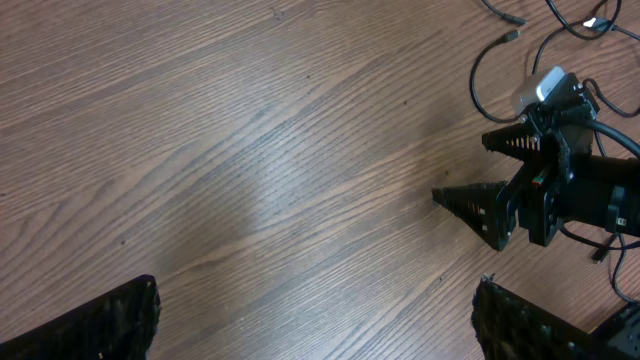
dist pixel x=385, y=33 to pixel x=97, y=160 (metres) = 0.374
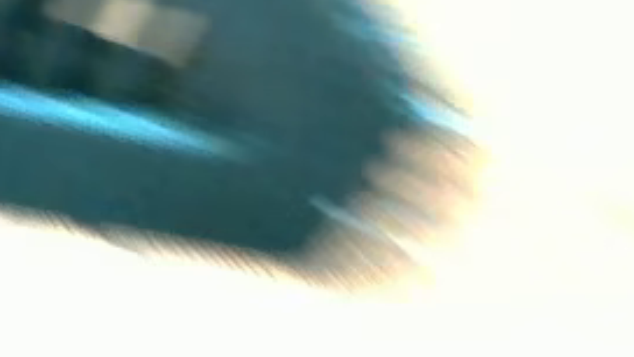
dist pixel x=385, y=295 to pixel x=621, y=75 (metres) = 0.260
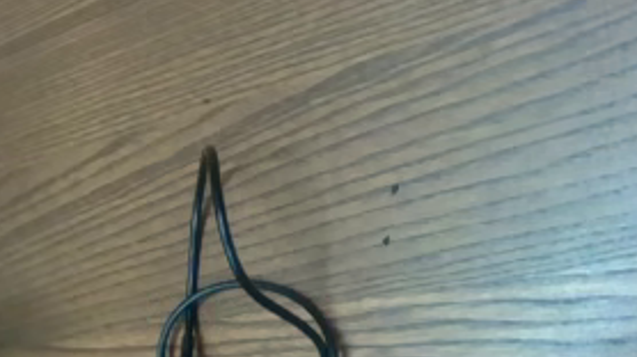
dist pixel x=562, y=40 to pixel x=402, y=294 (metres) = 0.136
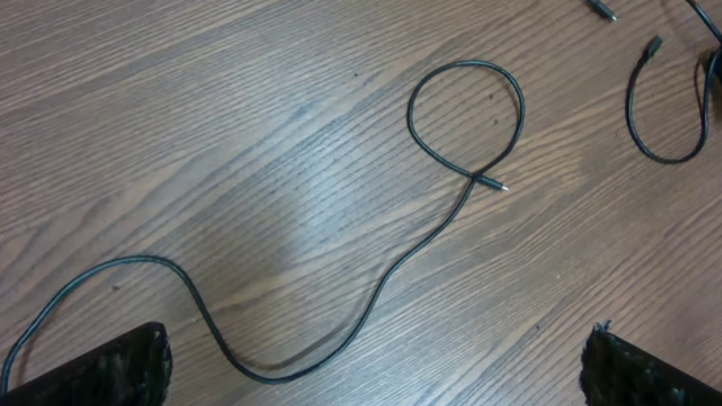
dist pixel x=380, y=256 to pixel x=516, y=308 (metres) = 0.149
